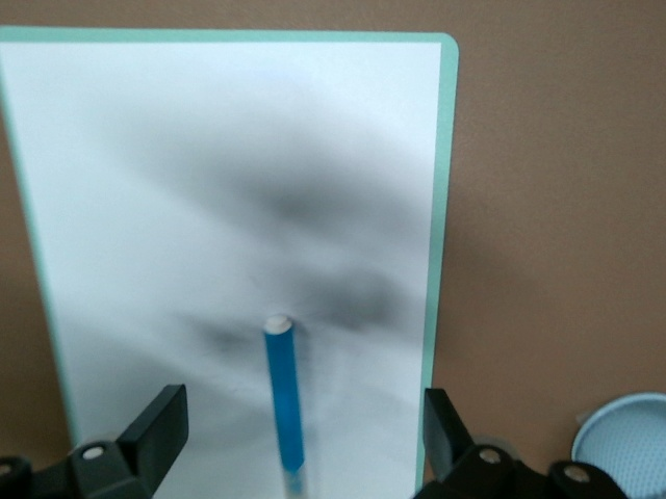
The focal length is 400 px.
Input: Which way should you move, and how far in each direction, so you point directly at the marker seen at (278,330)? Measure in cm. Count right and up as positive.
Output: [-2.0, 1.0]
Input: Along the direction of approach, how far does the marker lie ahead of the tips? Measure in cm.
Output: 5.9
